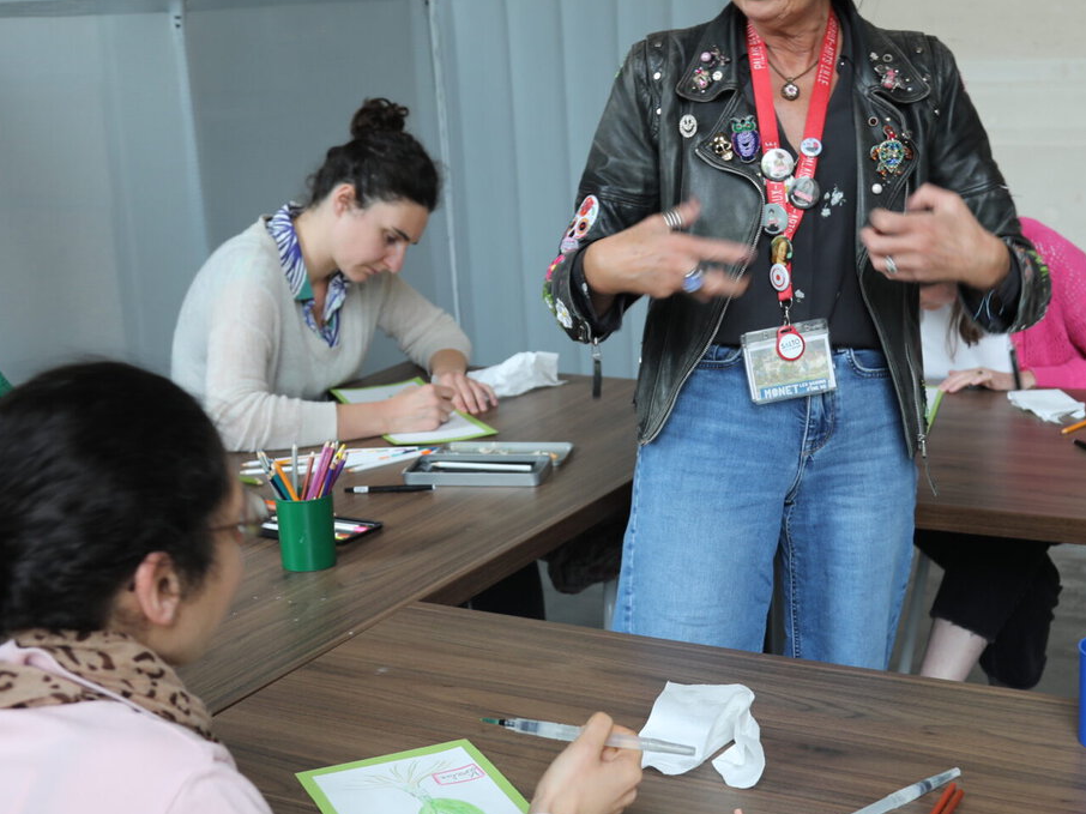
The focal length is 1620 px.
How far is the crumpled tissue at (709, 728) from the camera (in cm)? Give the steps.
Opposite edges: (638, 733), (760, 733)
Actual span across the view ≈ 11.6 cm
Span in pixels = 760 - 638 = 122 px
Distance = focal length * actual span / span in pixels = 1620 * 11.6 / 122 = 154.0 cm
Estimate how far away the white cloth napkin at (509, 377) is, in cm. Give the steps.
Opposite edges: (473, 378), (559, 356)
Actual span across the view ≈ 17.0 cm
Span in pixels = sqrt((559 - 473)^2 + (378 - 356)^2) = 89 px
Distance = focal length * actual span / span in pixels = 1620 * 17.0 / 89 = 309.4 cm
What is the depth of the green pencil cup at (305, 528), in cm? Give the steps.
Opposite edges: (306, 500), (306, 571)
Actual span across the view ≈ 9.3 cm
Span in pixels = 571 - 500 = 71 px
Distance = focal length * actual span / span in pixels = 1620 * 9.3 / 71 = 212.2 cm
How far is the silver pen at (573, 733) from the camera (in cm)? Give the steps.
Opposite edges: (484, 720), (693, 752)
Actual span across the view ≈ 20.8 cm
Span in pixels = sqrt((693 - 484)^2 + (752 - 720)^2) = 211 px
Distance = focal length * actual span / span in pixels = 1620 * 20.8 / 211 = 159.7 cm
